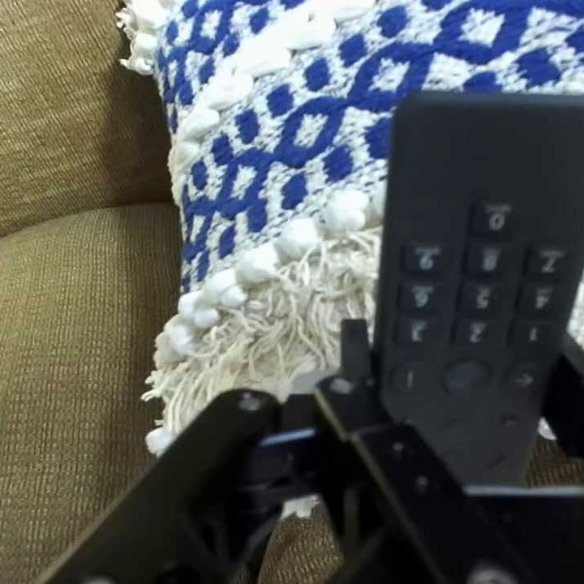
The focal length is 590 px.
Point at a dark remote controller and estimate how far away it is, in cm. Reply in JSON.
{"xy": [500, 165], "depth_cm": 11.9}
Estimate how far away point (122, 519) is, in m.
0.087
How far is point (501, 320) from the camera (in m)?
0.138
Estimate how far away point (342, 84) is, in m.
0.274
